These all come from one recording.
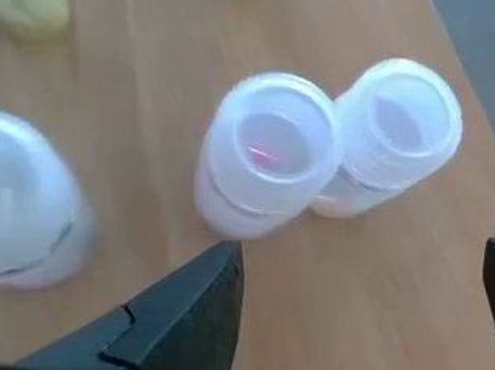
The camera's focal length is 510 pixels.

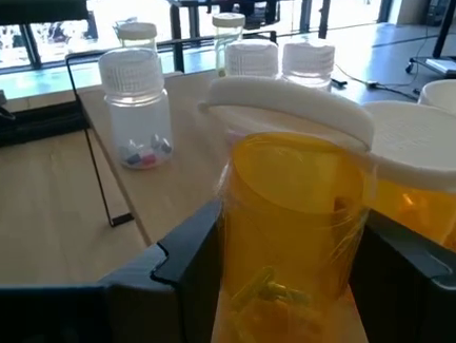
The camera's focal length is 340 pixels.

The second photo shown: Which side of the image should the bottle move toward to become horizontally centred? right
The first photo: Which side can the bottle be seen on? right
